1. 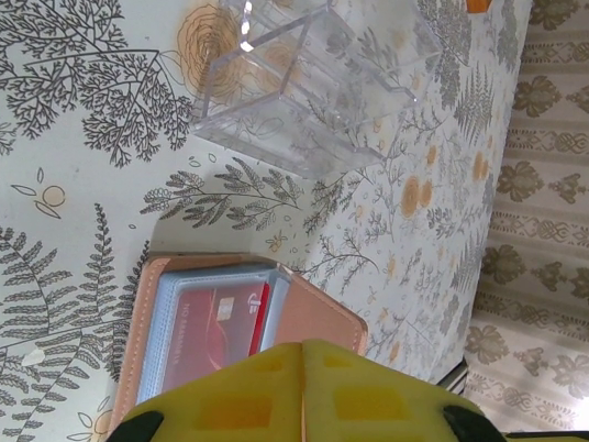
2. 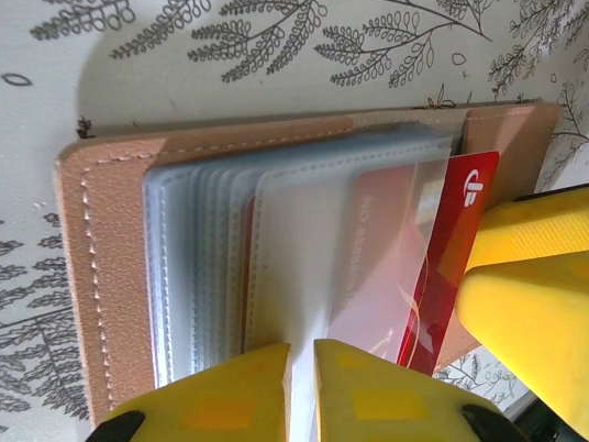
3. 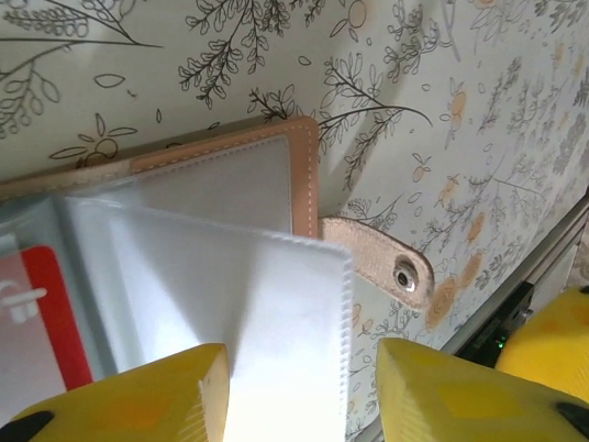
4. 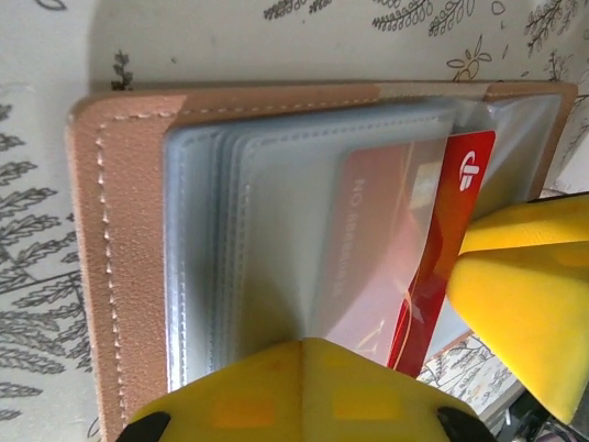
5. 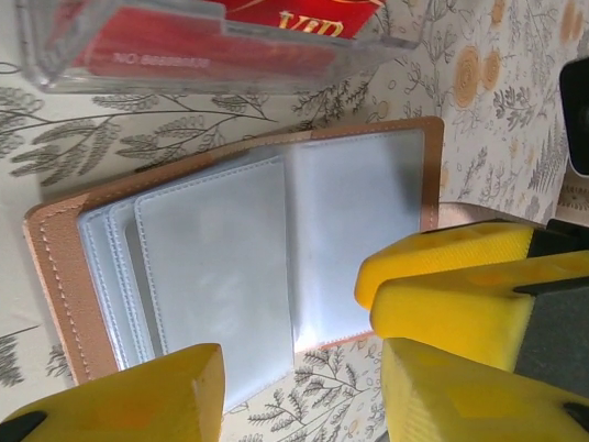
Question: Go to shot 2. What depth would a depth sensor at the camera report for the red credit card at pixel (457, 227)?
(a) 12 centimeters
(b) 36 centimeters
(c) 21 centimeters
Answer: a

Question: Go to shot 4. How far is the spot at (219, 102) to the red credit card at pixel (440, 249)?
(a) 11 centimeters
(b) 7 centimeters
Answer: b

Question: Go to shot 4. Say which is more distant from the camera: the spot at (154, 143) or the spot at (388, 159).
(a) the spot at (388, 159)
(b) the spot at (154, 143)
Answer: a

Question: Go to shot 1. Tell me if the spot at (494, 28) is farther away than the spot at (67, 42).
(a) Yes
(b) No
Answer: a

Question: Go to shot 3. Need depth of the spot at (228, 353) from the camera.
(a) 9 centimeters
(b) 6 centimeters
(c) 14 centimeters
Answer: a

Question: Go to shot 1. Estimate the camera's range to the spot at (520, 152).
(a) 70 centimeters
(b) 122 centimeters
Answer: a

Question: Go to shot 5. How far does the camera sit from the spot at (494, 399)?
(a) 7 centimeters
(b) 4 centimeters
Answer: a

